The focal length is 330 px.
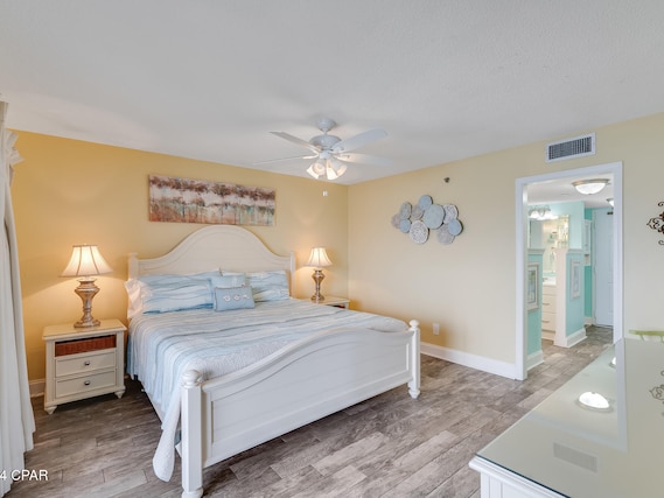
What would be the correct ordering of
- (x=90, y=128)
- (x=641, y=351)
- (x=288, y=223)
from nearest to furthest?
(x=641, y=351)
(x=90, y=128)
(x=288, y=223)

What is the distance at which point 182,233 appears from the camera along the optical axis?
3.86 metres

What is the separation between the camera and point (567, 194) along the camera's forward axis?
4.80 metres

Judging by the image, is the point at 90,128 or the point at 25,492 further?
the point at 90,128

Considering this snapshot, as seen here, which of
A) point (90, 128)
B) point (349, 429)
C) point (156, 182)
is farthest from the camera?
point (156, 182)

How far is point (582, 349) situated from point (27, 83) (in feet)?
21.2

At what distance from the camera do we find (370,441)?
234 cm

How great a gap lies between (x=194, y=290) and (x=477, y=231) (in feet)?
10.3

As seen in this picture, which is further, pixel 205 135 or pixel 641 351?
pixel 205 135

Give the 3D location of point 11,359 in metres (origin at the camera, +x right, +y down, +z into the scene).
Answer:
(-1.83, 0.63, 1.92)

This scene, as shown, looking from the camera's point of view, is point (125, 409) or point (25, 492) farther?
point (125, 409)

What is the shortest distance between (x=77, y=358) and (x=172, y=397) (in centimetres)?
149

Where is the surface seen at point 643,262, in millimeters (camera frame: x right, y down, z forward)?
(2509, 112, 2619)

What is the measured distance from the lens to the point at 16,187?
2994 mm

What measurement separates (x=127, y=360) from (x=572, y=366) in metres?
4.86

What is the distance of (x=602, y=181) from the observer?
3657mm

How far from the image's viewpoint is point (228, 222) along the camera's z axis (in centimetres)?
414

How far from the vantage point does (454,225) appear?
3.89 meters

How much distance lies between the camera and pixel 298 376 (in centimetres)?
223

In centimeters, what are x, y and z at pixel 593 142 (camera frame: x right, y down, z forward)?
(230, -93, 286)

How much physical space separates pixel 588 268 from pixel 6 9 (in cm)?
769

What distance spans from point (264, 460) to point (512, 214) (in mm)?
3162

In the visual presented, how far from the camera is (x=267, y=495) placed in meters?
1.84
